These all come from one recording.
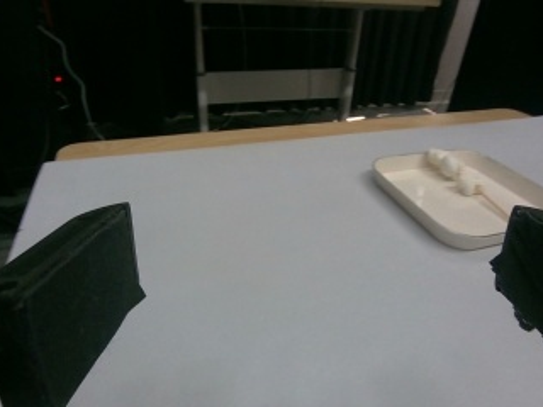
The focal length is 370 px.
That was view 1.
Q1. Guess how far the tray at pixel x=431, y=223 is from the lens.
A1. Estimated at 0.31 m.

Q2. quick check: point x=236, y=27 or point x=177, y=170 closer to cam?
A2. The closer one is point x=177, y=170.

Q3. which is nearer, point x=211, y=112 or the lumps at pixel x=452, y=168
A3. It's the lumps at pixel x=452, y=168.

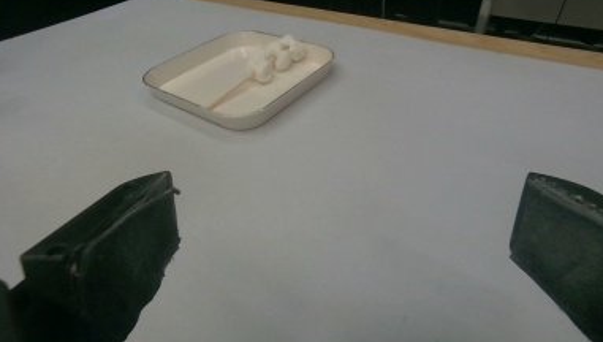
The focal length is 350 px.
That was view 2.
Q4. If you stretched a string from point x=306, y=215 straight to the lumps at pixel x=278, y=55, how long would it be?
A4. Roughly 0.22 m.

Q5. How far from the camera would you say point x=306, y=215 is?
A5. The depth is 0.22 m.

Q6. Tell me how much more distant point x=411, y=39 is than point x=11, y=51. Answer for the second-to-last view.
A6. by 1.27 m

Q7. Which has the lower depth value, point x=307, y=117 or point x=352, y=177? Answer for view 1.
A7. Point x=352, y=177 is closer to the camera.

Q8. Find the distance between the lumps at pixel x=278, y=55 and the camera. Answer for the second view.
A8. It's about 0.37 m away.

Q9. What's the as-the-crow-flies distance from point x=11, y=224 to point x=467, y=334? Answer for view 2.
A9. Around 0.28 m.

